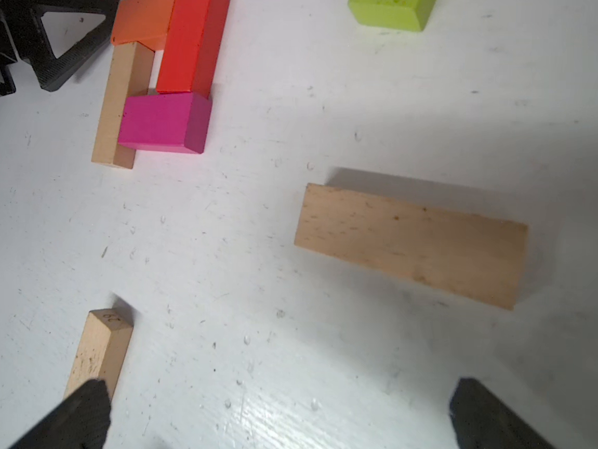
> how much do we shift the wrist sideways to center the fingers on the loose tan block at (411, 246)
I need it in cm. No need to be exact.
4 cm to the right
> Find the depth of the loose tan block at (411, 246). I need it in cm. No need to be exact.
12 cm
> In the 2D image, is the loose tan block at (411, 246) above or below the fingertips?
above
